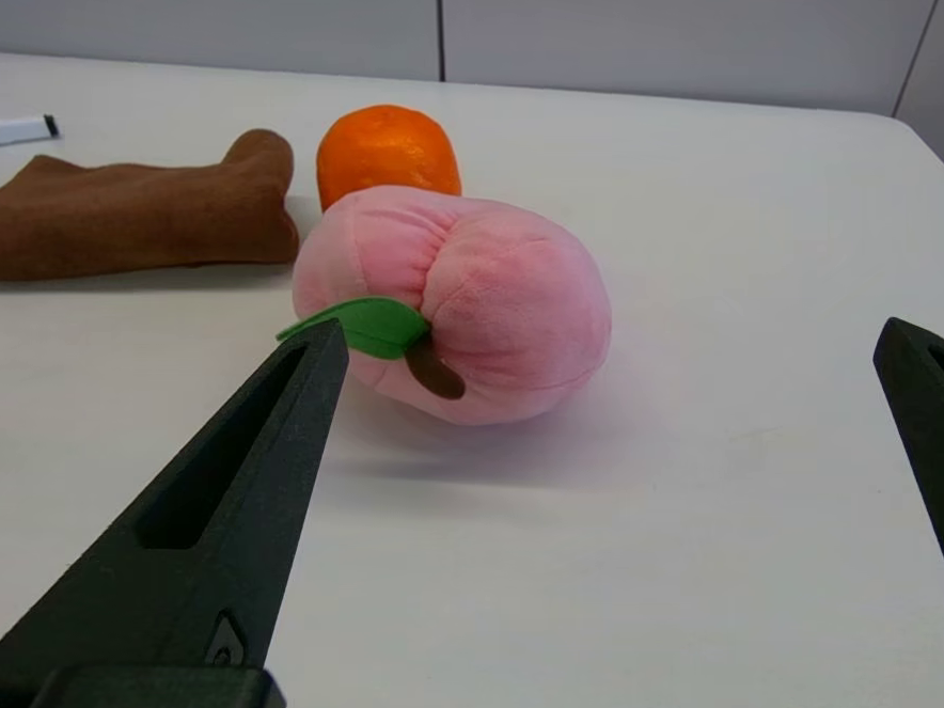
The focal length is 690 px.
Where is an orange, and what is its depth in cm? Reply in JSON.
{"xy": [384, 144], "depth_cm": 32.8}
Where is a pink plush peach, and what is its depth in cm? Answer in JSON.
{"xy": [465, 256], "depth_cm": 21.7}
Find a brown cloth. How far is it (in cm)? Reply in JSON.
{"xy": [76, 222], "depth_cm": 31.8}
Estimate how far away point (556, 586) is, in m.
0.220
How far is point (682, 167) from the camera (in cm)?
47.7
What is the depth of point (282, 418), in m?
0.098
